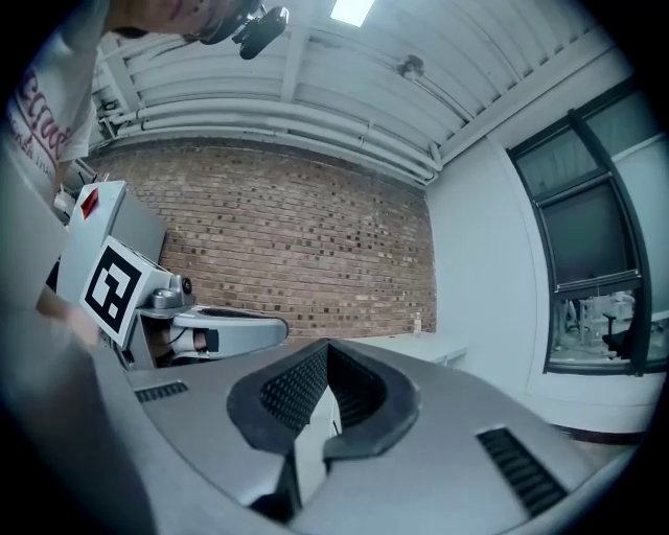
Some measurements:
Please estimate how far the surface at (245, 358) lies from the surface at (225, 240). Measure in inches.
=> 50.4 inches
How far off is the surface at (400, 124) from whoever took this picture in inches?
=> 53.3 inches
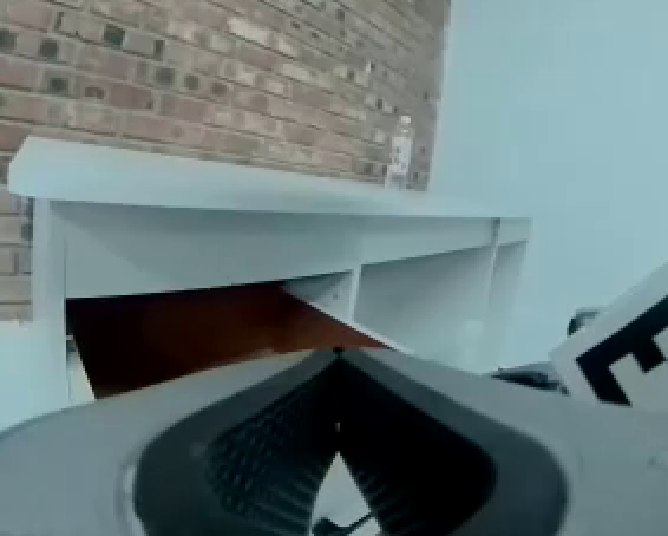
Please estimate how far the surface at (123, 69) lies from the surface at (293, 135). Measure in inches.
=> 19.3 inches
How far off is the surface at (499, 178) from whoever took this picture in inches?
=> 51.7 inches
